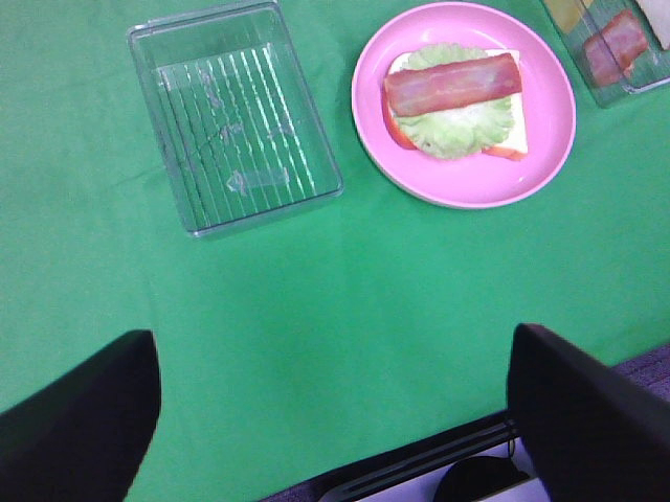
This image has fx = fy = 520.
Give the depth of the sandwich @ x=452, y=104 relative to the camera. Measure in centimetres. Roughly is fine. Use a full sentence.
The sandwich @ x=452, y=104 sits 47cm from the camera.

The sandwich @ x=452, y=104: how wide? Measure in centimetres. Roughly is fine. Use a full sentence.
The real-world width of the sandwich @ x=452, y=104 is close to 13cm.

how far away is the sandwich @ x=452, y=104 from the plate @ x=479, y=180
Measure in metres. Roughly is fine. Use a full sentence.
As the crow flies, the plate @ x=479, y=180 to the sandwich @ x=452, y=104 is 0.08m.

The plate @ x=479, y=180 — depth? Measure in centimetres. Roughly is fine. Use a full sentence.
The z-distance from the camera to the plate @ x=479, y=180 is 49cm.

